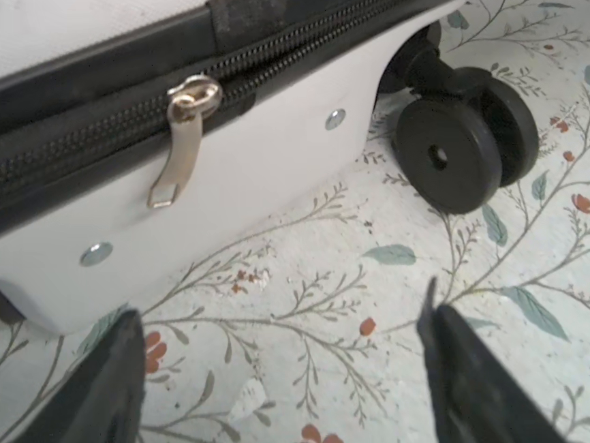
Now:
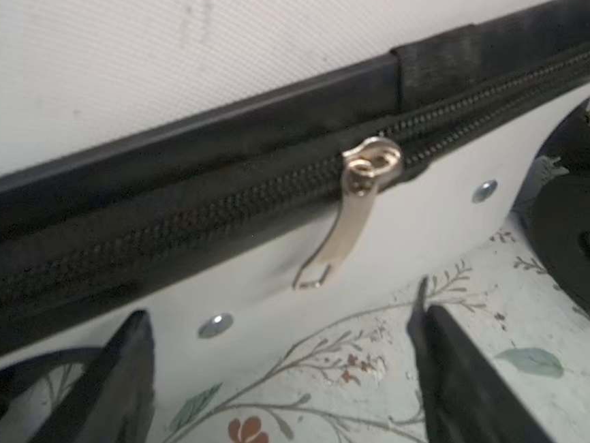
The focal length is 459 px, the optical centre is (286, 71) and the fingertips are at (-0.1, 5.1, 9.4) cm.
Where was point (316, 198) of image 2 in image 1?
[153, 130]
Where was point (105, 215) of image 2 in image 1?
out of view
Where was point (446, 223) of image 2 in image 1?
[308, 149]
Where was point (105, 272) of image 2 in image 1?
out of view
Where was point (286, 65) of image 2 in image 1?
[106, 22]
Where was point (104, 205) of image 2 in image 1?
out of view
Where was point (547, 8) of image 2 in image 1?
out of view
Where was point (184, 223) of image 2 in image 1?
[28, 160]
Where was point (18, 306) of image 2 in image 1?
out of view
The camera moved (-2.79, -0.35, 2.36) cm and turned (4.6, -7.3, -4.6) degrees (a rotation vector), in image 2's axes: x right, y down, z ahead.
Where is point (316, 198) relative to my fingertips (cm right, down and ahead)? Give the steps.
Same point in image 1: (153, 130)
Lens distortion: small
Without the rotation = (153, 130) rotated by (-4.6, 7.3, 4.6) degrees = (208, 157)
Shift in x = 208 - 316 = -108 px
Pixels from centre = 208 - 286 = -78 px
Depth = (focal length · move right - pixels from centre · move ahead) / shift = (459 · (-2.79) - (-78) · 2.36) / (-108) = (-1280.61 - (-184.08)) / (-108) = -1096.53 / (-108) = 10.2 cm
Right of the camera ≈ 0.7 cm
Down from the camera ≈ 2.6 cm
From the fingertips = (right, down, depth) - fingertips = (0.7, 2.6, 10.2) - (-0.1, 5.1, 9.4) = (0.8, -2.5, 0.8) cm
Would the fingertips close on that exact spot? no
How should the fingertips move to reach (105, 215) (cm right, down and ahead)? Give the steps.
Same point in image 1: out of view, so can't triangulate
Depth by eye ≈ 8.3 cm
Right of the camera ≈ -3.3 cm
Down from the camera ≈ 2.4 cm
From the fingertips = (right, down, depth) - fingertips = (-3.3, 2.4, 8.3) - (-0.1, 5.1, 9.4) = (-3.2, -2.7, -1.1) cm
Would the fingertips close on that exact spot? no
